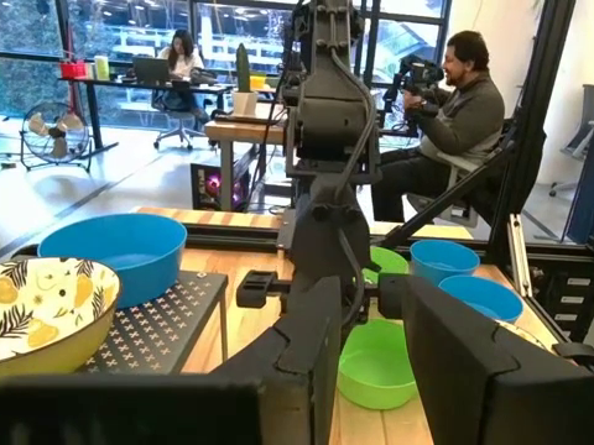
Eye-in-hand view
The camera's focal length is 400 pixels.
nearest to gripper (the green bowl seen at (375, 370) | the white floral mini bowl seen at (26, 309))	The white floral mini bowl
